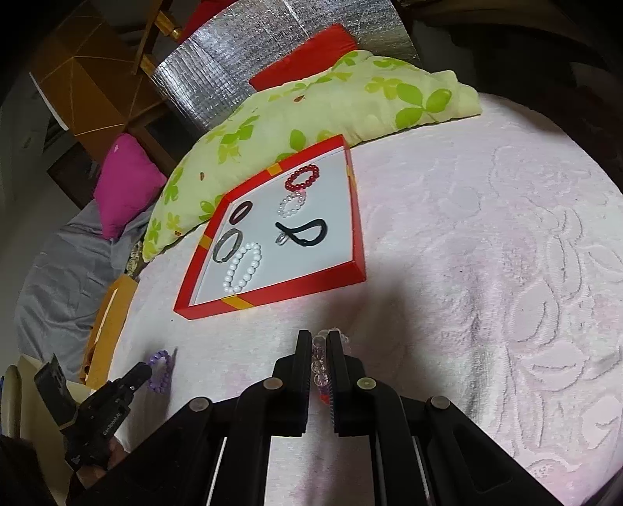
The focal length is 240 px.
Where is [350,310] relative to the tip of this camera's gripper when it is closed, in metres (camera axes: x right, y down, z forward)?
(0.028, -0.006, 0.070)

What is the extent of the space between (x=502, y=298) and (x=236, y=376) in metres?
0.249

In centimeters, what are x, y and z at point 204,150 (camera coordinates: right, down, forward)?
(-25.2, -28.1, 45.0)

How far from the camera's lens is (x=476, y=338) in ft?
0.444

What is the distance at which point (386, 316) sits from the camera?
0.182 meters

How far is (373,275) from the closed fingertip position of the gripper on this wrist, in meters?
0.100

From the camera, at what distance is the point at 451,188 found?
0.220 meters

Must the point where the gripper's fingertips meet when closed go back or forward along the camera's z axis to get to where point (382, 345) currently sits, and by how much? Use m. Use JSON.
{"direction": "forward", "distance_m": 0.040}

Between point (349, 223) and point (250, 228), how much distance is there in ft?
0.559

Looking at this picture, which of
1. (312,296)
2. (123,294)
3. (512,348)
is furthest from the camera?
(123,294)

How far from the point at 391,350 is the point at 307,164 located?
0.335 meters

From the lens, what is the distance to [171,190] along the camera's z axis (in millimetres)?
499

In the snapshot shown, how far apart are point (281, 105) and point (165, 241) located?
17.58 inches

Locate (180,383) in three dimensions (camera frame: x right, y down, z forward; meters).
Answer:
(-0.177, 0.142, 0.254)

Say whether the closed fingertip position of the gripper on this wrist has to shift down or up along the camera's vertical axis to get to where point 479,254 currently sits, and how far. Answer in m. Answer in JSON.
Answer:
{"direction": "up", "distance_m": 0.054}

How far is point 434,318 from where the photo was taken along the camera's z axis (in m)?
0.161

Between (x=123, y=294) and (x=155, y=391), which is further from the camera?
(x=123, y=294)

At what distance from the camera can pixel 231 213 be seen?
43.0 centimetres

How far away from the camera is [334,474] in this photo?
4.99 inches

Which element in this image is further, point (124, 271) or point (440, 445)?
point (124, 271)

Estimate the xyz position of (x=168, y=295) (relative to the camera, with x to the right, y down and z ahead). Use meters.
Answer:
(-0.287, 0.041, 0.405)

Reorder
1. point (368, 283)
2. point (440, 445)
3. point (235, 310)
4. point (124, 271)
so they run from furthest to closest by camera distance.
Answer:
1. point (124, 271)
2. point (235, 310)
3. point (368, 283)
4. point (440, 445)

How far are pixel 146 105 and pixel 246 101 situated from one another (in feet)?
2.140

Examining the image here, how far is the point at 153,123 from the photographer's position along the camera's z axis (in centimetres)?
72.3

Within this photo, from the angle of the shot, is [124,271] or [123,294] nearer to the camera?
[123,294]

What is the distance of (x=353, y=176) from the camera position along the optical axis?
289mm

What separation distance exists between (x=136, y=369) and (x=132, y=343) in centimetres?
25.6
